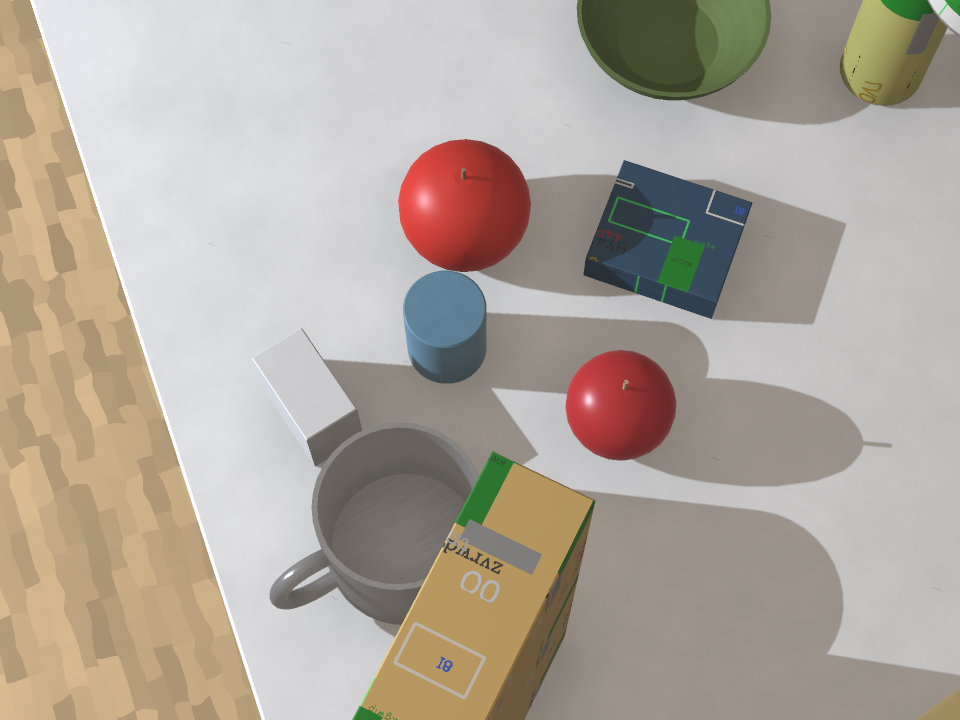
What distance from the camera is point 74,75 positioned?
41.71 inches

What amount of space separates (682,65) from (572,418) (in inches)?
10.45

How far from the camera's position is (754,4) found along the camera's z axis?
3.425 feet

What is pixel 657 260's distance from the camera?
981 mm

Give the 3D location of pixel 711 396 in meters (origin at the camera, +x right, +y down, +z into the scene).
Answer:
(0.138, 0.022, 0.979)

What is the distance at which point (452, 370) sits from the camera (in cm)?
96.2

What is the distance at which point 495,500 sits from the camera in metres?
0.665

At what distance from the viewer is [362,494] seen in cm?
95.4

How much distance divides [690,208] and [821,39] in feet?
0.549

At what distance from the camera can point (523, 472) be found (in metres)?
0.669

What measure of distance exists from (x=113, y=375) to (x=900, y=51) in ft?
3.309

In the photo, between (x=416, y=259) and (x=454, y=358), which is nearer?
(x=454, y=358)

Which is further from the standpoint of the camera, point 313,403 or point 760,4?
point 760,4

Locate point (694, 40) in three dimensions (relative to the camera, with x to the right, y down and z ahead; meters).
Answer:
(0.139, -0.207, 1.062)

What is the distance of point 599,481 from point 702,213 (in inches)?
6.91

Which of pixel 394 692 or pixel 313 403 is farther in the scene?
pixel 313 403

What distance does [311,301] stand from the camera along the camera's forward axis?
100.2cm
